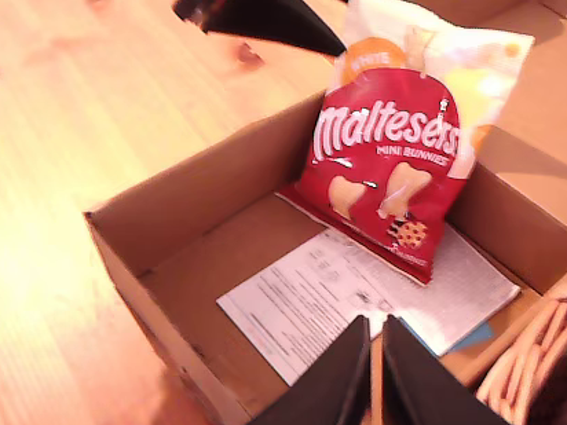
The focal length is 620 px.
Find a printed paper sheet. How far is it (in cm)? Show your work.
Location: (357, 290)
Edge pixels: (233, 322), (495, 269)
Apparent size = sqrt((495 - 233)**2 + (322 - 269)**2) = 267 px
Real size ~ 17.1 cm
Depth = focal length * real size / apparent size = 620 * 17.1 / 267 = 39.7 cm
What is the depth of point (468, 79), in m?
0.373
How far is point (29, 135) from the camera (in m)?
0.456
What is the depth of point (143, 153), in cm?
45.4
